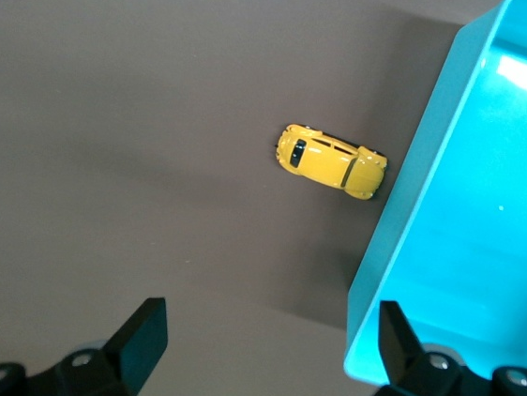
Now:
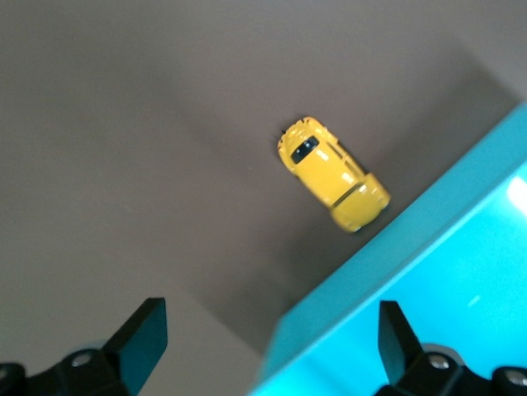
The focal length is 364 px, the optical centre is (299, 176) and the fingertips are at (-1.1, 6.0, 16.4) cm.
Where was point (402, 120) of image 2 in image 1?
[368, 91]
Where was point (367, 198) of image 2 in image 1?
[367, 166]
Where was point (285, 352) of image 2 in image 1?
[356, 321]
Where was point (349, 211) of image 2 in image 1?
[356, 185]
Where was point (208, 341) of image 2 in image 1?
[295, 336]
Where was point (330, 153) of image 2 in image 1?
[319, 146]
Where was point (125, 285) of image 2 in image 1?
[207, 318]
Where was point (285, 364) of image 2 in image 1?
[357, 331]
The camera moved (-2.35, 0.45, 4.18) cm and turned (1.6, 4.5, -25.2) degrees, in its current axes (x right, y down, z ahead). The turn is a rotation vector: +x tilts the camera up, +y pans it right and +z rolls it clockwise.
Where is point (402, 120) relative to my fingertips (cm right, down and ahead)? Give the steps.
Match in image 1: (368, 91)
Lens distortion: small
With the camera's turn undone = (368, 91) rotated by (-1.6, -4.5, 25.2) degrees = (366, 133)
Disparity in x = 366 − 402 = -36 px
Pixels from centre = 366 − 299 = 67 px
Depth = (focal length × move right − pixels from centre × move ahead) ÷ disparity = (364 × (-2.35) − 67 × 4.18) ÷ (-36) = (-855.4 − 280.06) ÷ (-36) = -1135.46 ÷ (-36) = 31.5 cm
Right of the camera = (x − centre x) × depth ÷ focal length = (402 − 299) × 31.5 ÷ 364 = 8.9 cm
Down from the camera = (y − centre y) × depth ÷ focal length = (120 − 176) × 31.5 ÷ 364 = -4.8 cm
Offset = (right, down, depth) − fingertips = (8.9, -4.8, 31.5) − (-1.1, 6.0, 16.4) = (10.0, -10.8, 15.1) cm
Would the fingertips close on that exact spot? no
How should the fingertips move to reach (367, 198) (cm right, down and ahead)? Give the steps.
Match in image 1: (367, 166)
Lens distortion: small
With the camera's turn undone = (367, 166) rotated by (-1.6, -4.5, 25.2) degrees = (334, 199)
Disparity in x = 334 − 367 = -33 px
Pixels from centre = 334 − 299 = 35 px
Depth = (focal length × move right − pixels from centre × move ahead) ÷ disparity = (364 × (-2.35) − 35 × 4.18) ÷ (-33) = (-855.4 − 146.3) ÷ (-33) = -1001.7 ÷ (-33) = 30.4 cm
Right of the camera = (x − centre x) × depth ÷ focal length = (367 − 299) × 30.4 ÷ 364 = 5.7 cm
Down from the camera = (y − centre y) × depth ÷ focal length = (198 − 176) × 30.4 ÷ 364 = 1.8 cm
Offset = (right, down, depth) − fingertips = (5.7, 1.8, 30.4) − (-1.1, 6.0, 16.4) = (6.8, -4.2, 14.0) cm
Would the fingertips close on that exact spot? no
